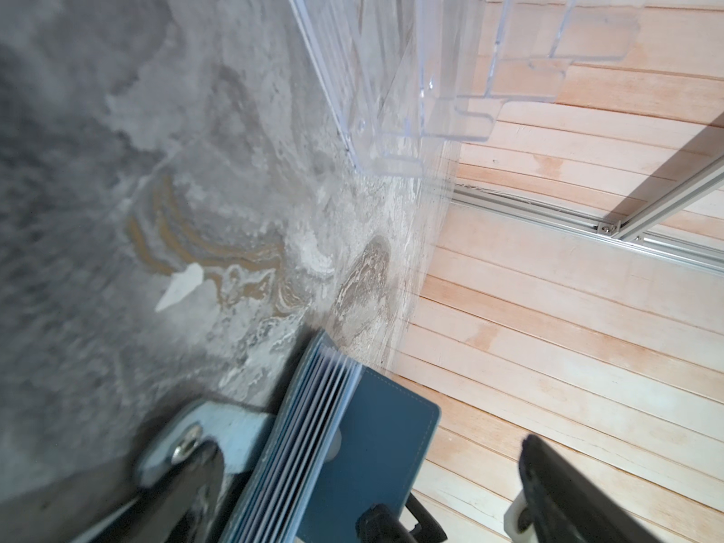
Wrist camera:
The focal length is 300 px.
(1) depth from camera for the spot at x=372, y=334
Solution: 29.7 centimeters
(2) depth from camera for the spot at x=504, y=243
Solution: 74.1 centimeters
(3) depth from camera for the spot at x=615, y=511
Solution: 6.1 centimeters
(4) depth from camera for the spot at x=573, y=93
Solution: 45.2 centimeters
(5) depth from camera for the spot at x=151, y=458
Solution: 7.4 centimeters
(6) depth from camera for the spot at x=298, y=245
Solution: 11.4 centimeters
